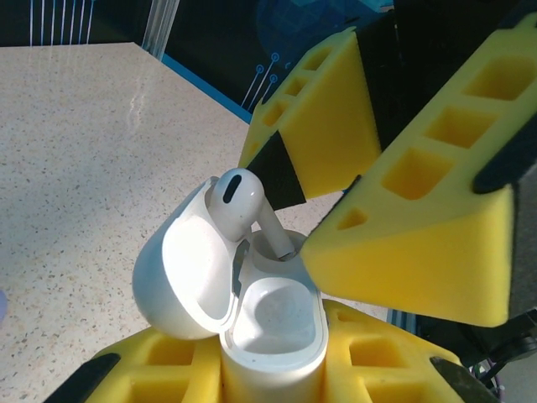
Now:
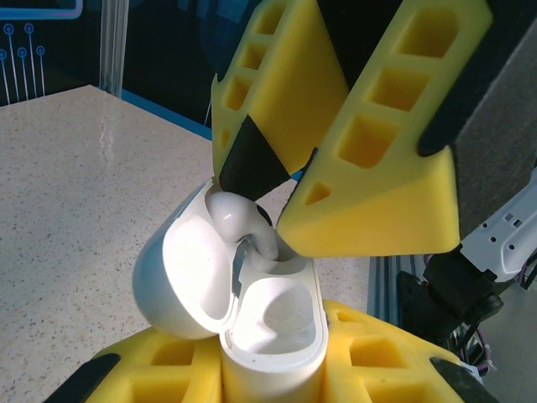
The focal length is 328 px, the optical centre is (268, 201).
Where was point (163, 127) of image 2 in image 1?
[201, 99]
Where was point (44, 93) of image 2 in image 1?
[87, 41]
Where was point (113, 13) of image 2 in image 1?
out of view
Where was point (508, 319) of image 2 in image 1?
[522, 363]
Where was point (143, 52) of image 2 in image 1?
[193, 19]
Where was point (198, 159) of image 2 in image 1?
[233, 139]
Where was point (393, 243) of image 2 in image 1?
moved
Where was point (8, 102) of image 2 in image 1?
[51, 43]
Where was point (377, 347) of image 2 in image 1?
moved
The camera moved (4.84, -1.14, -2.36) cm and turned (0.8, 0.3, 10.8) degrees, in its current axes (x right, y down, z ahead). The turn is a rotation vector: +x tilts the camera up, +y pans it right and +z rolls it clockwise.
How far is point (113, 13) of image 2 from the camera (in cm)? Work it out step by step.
In image 1: out of view, so can't triangulate
Depth ≈ 69.6 cm
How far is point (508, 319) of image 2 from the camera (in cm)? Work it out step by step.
In image 1: (522, 363)
Lens distortion: small
Without the rotation = (522, 363) rotated by (-0.8, -0.3, -10.8) degrees = (547, 317)
Shift in x = 547 - 508 = 39 px
Pixels from centre = 547 - 268 = 279 px
Depth = (focal length × move right - pixels from centre × move ahead) / shift = (328 × 4.84 - 279 × (-2.36)) / 39 = (1587.52 - (-658.44)) / 39 = 2245.96 / 39 = 57.6 cm
